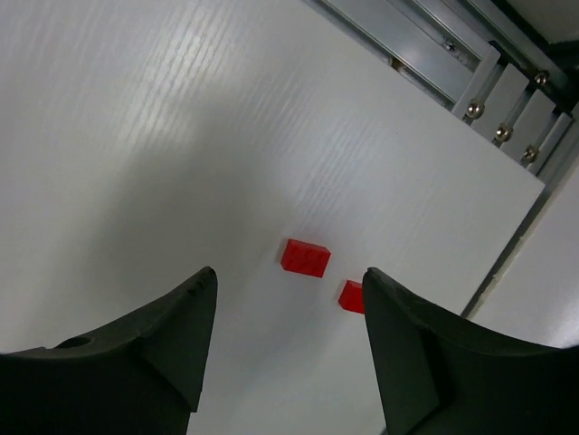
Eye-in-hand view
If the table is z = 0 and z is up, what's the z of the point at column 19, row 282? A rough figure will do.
0 inches
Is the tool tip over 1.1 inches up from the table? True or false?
True
